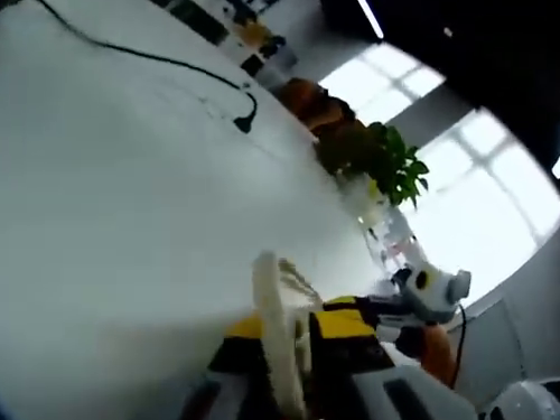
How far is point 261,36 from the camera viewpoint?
2193 millimetres

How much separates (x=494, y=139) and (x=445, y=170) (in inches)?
33.25

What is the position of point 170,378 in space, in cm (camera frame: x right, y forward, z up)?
(-7.1, 10.6, -10.3)

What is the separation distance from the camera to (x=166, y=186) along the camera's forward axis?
20.6cm

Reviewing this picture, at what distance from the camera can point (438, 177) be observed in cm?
223.8

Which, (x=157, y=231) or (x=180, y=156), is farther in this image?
(x=180, y=156)

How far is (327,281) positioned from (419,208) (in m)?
2.449

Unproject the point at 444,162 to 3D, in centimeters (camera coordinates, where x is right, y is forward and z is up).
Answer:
(191.0, 222.5, 56.2)

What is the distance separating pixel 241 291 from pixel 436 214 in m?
2.621

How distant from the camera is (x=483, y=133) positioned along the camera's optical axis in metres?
1.934

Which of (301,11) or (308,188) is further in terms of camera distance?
(301,11)

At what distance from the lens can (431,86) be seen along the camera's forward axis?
2.494 meters

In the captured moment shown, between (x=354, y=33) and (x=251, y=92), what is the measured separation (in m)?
4.754

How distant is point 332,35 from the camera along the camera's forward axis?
4072mm

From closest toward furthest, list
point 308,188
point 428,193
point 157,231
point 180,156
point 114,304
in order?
point 114,304 → point 157,231 → point 180,156 → point 308,188 → point 428,193

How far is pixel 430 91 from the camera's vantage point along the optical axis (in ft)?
8.152

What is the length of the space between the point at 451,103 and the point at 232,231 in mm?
3376

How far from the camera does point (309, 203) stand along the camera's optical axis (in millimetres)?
521

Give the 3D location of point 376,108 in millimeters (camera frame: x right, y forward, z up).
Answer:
(1387, 2990, 1502)

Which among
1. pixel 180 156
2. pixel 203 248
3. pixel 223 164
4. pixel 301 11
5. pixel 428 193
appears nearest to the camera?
pixel 203 248

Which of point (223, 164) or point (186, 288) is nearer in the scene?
point (186, 288)

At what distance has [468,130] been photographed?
207.1cm

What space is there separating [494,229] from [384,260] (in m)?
1.981
